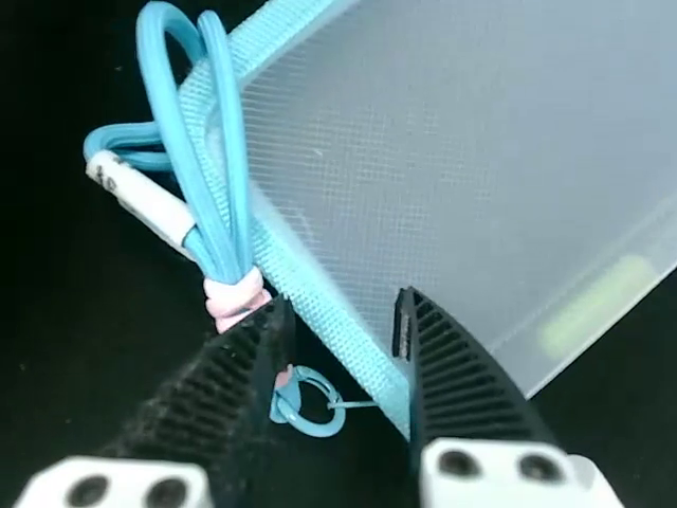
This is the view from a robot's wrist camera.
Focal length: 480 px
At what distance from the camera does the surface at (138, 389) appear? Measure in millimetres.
149 mm
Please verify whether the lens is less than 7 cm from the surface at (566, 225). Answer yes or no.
No
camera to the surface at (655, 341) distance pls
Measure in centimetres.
16.2 cm
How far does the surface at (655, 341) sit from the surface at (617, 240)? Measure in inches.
1.4 in
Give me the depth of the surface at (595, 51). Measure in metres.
0.159 m
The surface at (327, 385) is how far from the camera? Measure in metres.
0.152 m
